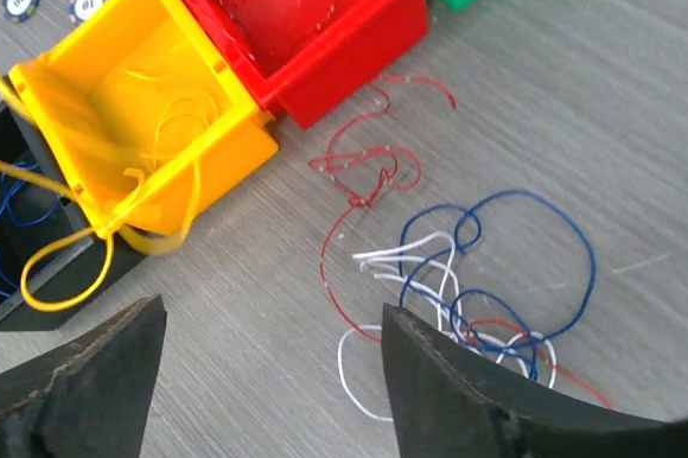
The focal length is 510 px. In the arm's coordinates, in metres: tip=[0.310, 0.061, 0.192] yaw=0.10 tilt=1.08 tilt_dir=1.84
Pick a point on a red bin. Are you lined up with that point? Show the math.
Red bin: pixel (342, 38)
Going straight down, the gripper lands at: (362, 333)
Offset right in the image ≈ 0.005 m, after correcting for the viewing angle (in raw pixels, the point is left of the landing spot)
Offset up in the image ≈ 0.149 m
Image right, in the arm's axes = (cos(yaw), sin(yaw)) = (cos(0.10), sin(0.10)) = (0.995, 0.100)
Image up, in the arm's axes = (-sin(yaw), cos(yaw)) = (-0.100, 0.995)
Move = offset right · image right + offset up · image up = 0.005 · (0.995, 0.100) + 0.149 · (-0.100, 0.995) = (-0.010, 0.149) m
New position = tip + move = (0.310, 0.061) + (-0.010, 0.149) = (0.300, 0.210) m
Distance to move = √((-0.010)² + 0.149²) = 0.149 m
Lined up (within 0.02 m)? 0.149 ≥ 0.02, so no
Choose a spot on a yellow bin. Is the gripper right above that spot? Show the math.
Yellow bin: pixel (139, 103)
Going straight down, the gripper lands at: (362, 333)
Offset right in the image ≈ -0.167 m
Offset up in the image ≈ 0.173 m
Image right, in the arm's axes = (cos(yaw), sin(yaw)) = (cos(0.10), sin(0.10)) = (0.995, 0.100)
Image up, in the arm's axes = (-sin(yaw), cos(yaw)) = (-0.100, 0.995)
Move = offset right · image right + offset up · image up = -0.167 · (0.995, 0.100) + 0.173 · (-0.100, 0.995) = (-0.183, 0.155) m
New position = tip + move = (0.310, 0.061) + (-0.183, 0.155) = (0.127, 0.216) m
Distance to move = √((-0.183)² + 0.155²) = 0.240 m
Lined up (within 0.02 m)? 0.240 ≥ 0.02, so no
